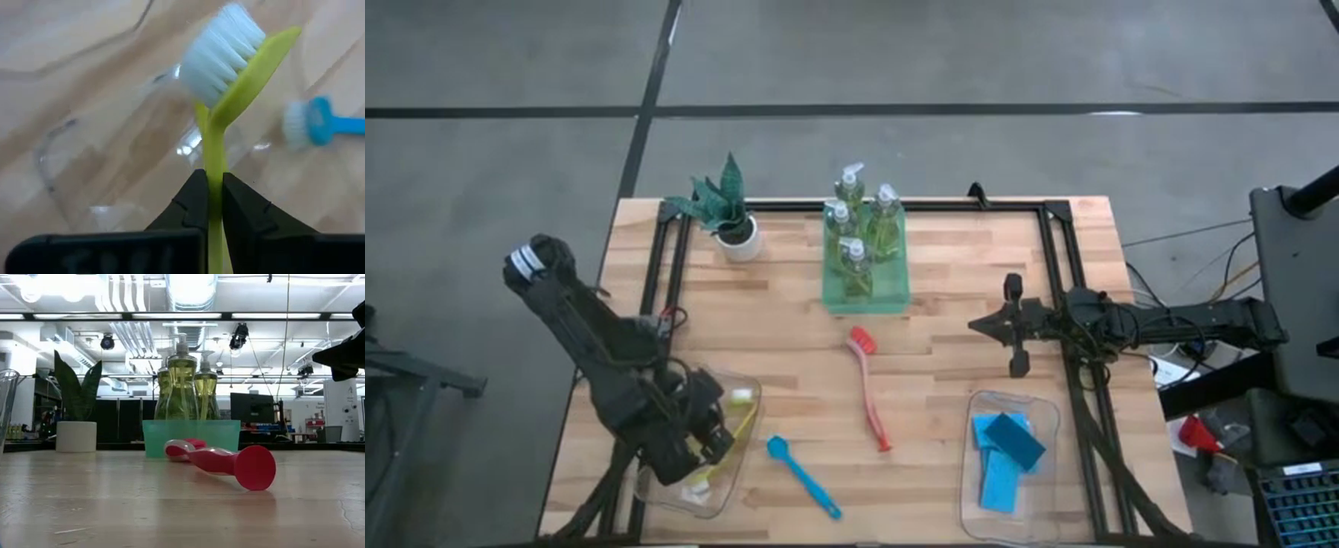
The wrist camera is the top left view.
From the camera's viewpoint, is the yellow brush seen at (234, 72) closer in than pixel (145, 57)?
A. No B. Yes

B. Yes

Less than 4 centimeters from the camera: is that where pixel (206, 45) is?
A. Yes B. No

B. No

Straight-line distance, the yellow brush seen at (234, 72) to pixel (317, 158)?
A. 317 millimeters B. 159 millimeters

B. 159 millimeters

